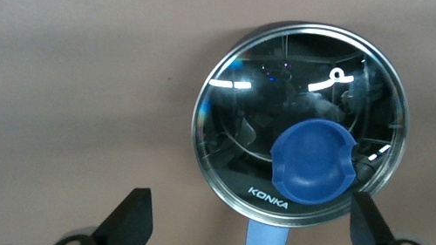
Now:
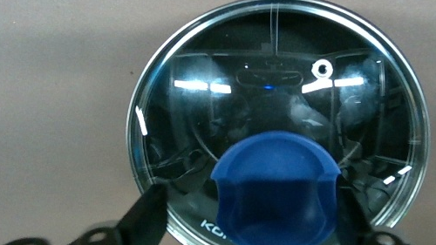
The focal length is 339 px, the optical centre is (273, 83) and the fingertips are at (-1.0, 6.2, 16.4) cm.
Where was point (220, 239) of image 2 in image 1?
[260, 200]
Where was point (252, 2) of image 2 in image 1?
[281, 30]
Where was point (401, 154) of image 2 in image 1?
[383, 135]
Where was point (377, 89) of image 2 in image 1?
[364, 85]
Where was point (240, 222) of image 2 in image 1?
[288, 182]
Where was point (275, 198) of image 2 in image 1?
[312, 163]
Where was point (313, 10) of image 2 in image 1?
[322, 32]
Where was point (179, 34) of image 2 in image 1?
[230, 55]
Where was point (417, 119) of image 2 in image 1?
[400, 108]
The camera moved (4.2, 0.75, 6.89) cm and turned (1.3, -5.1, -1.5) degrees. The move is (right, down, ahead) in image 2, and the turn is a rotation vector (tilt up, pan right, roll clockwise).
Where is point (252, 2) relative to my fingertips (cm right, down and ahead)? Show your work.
Match in image 1: (281, 30)
Lens distortion: small
Without the rotation = (281, 30) rotated by (-1.3, 5.1, 1.5) degrees = (313, 38)
Parallax in x = 313 - 252 = 61 px
Pixels from centre = 313 - 273 = 40 px
Depth = (focal length * move right - pixels from centre * move ahead) / parallax = (339 * 4.2 - 40 * 6.89) / 61 = (1423.8 - 275.6) / 61 = 1148.2 / 61 = 18.8 cm
Right of the camera = (x - centre x) * depth / focal length = (252 - 273) * 18.8 / 339 = -1.2 cm
Down from the camera = (y - centre y) * depth / focal length = (2 - 83) * 18.8 / 339 = -4.5 cm
Offset = (right, down, depth) - fingertips = (-1.2, -4.5, 18.8) - (-1.0, 6.2, 16.4) = (-0.2, -10.7, 2.4) cm
Between the fingers? no
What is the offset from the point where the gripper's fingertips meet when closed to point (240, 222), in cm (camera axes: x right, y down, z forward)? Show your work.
Match in image 1: (288, 182)
Lens distortion: small
Without the rotation = (288, 182) rotated by (-1.3, 5.1, 1.5) degrees = (316, 192)
Parallax in x = 316 - 240 = 76 px
Pixels from centre = 316 - 273 = 43 px
Depth = (focal length * move right - pixels from centre * move ahead) / parallax = (339 * 4.2 - 43 * 6.89) / 76 = (1423.8 - 296.27) / 76 = 1127.53 / 76 = 14.8 cm
Right of the camera = (x - centre x) * depth / focal length = (240 - 273) * 14.8 / 339 = -1.4 cm
Down from the camera = (y - centre y) * depth / focal length = (222 - 83) * 14.8 / 339 = 6.1 cm
Offset = (right, down, depth) - fingertips = (-1.4, 6.1, 14.8) - (-1.0, 6.2, 16.4) = (-0.4, -0.1, -1.6) cm
Between the fingers? yes
